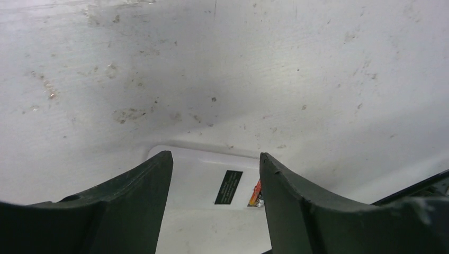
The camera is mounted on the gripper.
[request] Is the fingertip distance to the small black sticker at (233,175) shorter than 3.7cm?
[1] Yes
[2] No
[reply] 2
